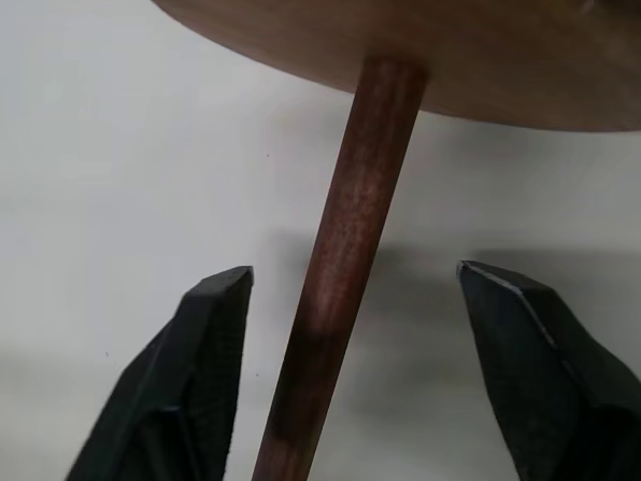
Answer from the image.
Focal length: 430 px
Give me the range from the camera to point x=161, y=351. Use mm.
About 66 millimetres
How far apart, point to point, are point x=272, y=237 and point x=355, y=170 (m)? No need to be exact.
About 0.04 metres
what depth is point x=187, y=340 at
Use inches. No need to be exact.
About 3 inches
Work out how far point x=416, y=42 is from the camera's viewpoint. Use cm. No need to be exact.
About 7 centimetres
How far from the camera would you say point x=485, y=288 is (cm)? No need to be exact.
About 9 centimetres
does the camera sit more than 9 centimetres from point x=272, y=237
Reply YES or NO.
YES
